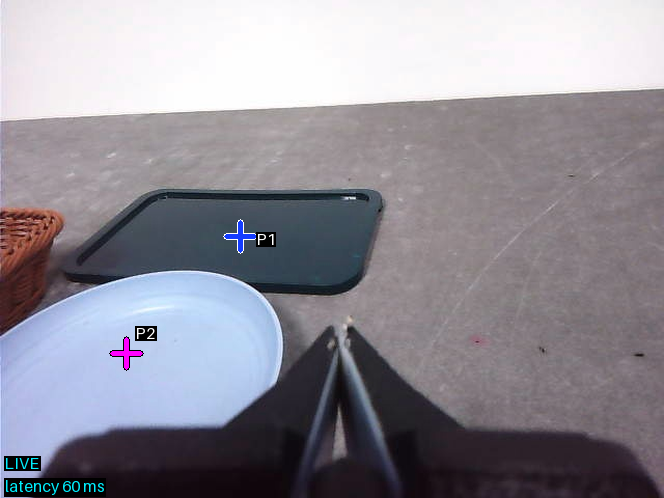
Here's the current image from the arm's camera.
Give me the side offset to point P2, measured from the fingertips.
Left by 14.8 centimetres.
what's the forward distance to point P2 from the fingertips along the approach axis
17.2 centimetres.
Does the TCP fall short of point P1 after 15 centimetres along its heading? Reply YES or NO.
YES.
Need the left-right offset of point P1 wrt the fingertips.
Left by 9.2 centimetres.
